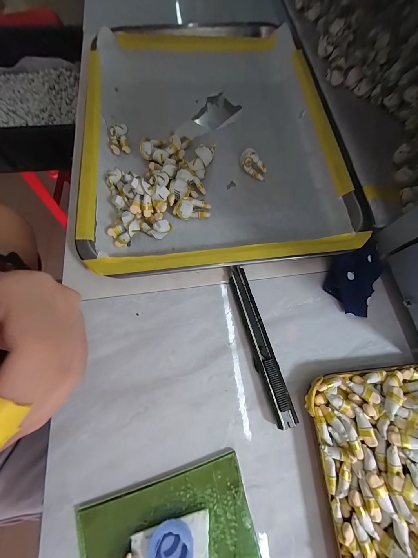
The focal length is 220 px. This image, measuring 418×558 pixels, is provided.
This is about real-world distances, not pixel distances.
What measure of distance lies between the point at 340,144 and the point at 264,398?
0.26 meters

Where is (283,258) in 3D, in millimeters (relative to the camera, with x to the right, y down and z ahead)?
(62, -18, 183)

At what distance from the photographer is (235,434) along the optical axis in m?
0.16

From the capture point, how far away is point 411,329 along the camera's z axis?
18.6 cm

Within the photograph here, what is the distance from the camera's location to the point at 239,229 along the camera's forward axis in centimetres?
21.2

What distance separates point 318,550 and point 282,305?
15.8 cm

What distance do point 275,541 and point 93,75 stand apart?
1.440ft

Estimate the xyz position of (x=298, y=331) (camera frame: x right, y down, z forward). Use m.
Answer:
(0.075, 0.044, 0.183)

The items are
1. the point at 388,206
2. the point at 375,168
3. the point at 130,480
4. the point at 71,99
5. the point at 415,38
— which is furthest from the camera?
the point at 71,99

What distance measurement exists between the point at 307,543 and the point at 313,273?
0.19m

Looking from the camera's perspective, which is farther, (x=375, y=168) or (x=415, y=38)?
(x=415, y=38)

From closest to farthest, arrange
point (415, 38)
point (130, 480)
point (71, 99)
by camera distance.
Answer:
point (130, 480) < point (415, 38) < point (71, 99)

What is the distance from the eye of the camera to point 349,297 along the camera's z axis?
0.627 ft

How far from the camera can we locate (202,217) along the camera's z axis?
20.9cm

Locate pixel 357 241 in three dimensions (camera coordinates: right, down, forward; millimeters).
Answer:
(129, -32, 191)

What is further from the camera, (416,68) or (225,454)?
(416,68)

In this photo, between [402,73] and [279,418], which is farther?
[402,73]

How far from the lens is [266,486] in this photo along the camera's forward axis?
5.87 inches

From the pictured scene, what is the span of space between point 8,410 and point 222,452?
135 mm

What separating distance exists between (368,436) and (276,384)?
2.49 inches

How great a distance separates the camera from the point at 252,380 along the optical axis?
0.17m

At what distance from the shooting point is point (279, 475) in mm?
152

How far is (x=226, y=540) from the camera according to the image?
0.14 meters
